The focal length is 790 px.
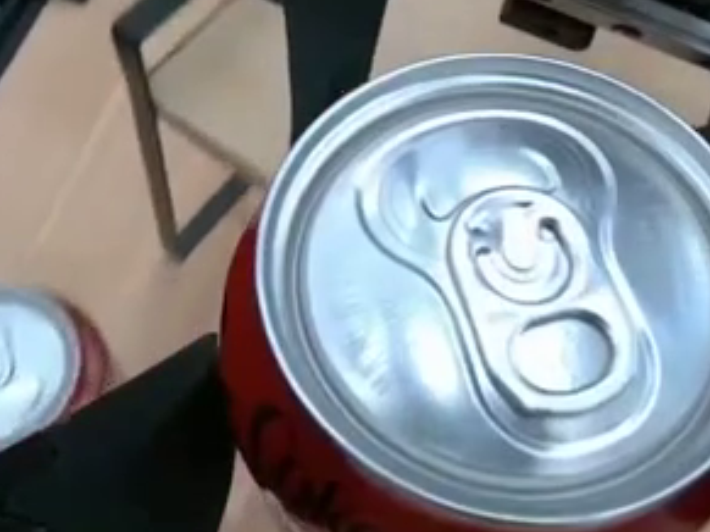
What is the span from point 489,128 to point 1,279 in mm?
346

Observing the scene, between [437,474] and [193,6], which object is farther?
[193,6]

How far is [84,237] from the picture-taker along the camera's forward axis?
1.309ft

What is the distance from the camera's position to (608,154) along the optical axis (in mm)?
92

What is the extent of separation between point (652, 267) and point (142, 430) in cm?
5.6

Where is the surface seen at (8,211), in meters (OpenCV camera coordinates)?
(-0.169, -0.027, 0.400)

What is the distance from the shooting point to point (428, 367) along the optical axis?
0.264ft

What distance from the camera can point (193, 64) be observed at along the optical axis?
0.898ft

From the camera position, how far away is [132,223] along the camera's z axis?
0.405 metres

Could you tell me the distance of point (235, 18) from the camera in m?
0.282

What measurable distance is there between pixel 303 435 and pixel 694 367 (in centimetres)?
4.2

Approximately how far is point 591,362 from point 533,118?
3.0 cm

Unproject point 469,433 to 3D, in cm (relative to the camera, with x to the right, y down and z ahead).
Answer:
(1.1, 1.6, 7.8)

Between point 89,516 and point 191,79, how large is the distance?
0.223 m

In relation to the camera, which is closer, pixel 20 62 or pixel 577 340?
pixel 577 340

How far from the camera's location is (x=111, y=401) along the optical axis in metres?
0.085

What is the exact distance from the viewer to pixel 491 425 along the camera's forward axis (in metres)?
0.078

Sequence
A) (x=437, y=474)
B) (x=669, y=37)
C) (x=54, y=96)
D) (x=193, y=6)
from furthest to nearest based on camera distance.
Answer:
(x=54, y=96) > (x=193, y=6) > (x=669, y=37) > (x=437, y=474)

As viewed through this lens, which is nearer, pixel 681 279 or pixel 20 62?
pixel 681 279

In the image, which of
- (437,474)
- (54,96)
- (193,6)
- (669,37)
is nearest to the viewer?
(437,474)

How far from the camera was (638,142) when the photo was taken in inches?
3.64

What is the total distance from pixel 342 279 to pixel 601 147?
1.40 inches

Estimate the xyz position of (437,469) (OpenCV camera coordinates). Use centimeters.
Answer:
(0.8, 1.9, 7.6)
